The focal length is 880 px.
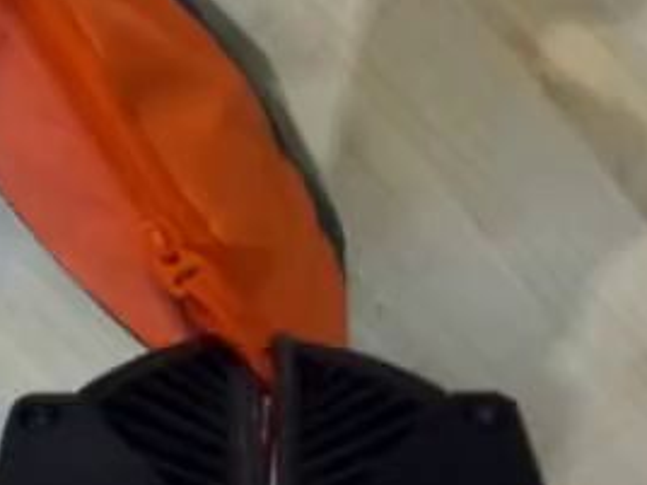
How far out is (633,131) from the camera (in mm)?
314

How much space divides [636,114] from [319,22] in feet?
0.37

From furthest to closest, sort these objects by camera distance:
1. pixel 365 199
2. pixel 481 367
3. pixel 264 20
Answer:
pixel 481 367
pixel 365 199
pixel 264 20

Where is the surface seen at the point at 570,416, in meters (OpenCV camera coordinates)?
(0.096, 0.068, 0.350)

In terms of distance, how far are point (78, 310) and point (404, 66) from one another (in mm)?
151

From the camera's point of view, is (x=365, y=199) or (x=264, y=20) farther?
(x=365, y=199)

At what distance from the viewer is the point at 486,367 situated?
34.3 cm

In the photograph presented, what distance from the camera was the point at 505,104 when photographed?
0.31m

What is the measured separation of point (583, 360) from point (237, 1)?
18.4cm

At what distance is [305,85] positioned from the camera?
30.7 centimetres

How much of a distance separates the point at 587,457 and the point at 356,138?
0.523 feet

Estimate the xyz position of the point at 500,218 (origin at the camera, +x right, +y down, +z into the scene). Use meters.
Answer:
(0.063, -0.008, 0.323)

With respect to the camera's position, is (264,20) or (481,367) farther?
(481,367)

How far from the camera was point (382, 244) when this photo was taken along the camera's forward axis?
0.33 meters

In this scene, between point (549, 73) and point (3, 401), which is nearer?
point (549, 73)

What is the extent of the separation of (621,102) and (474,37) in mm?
55

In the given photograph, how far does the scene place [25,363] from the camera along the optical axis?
340 millimetres

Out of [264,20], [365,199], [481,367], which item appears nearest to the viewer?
[264,20]

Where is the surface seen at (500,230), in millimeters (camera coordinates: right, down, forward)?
(63, -4, 324)

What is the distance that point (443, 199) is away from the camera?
0.32m

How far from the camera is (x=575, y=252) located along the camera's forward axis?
1.075 ft

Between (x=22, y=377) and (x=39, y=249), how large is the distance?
56mm

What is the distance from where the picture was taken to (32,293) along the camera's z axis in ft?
1.08
